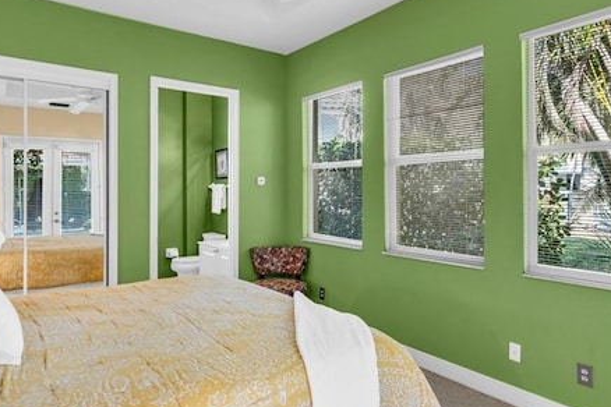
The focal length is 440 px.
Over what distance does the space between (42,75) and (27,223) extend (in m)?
1.14

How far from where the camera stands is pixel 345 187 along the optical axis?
4078mm

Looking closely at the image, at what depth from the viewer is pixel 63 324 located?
194 cm

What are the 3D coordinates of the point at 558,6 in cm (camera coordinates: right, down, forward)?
(142, -112, 249)

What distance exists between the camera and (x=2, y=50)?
3096mm

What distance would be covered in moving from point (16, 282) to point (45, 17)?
6.64 feet

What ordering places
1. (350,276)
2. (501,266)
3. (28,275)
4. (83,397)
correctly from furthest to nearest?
(350,276) → (28,275) → (501,266) → (83,397)

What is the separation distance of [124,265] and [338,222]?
6.32 ft

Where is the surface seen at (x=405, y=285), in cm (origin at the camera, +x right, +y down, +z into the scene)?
(76, 62, 344)

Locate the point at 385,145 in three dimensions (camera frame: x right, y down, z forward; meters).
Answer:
(0.65, -0.47, 3.59)

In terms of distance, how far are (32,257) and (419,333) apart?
298cm

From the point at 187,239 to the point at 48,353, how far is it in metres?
2.49

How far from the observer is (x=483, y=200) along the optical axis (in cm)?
294

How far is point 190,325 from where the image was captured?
193 centimetres

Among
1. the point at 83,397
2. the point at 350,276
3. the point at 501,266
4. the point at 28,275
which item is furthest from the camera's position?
the point at 350,276

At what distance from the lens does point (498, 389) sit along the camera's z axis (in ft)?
9.23

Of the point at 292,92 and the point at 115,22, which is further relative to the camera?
the point at 292,92

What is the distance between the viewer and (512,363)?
276 centimetres

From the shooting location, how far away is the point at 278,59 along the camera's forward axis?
182 inches

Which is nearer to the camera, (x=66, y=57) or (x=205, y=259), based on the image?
(x=66, y=57)

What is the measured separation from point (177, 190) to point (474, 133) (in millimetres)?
2553

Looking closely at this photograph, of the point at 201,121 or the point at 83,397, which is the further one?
the point at 201,121

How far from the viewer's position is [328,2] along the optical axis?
3389 millimetres
